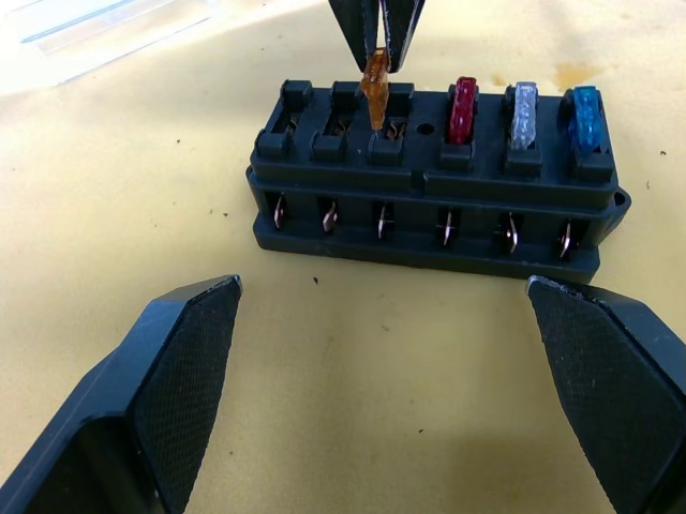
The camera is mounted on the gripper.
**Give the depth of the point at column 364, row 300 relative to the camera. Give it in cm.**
It's 11.9 cm away.

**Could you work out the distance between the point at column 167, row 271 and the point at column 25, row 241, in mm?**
Around 57 mm.

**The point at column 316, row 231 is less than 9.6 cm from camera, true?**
No

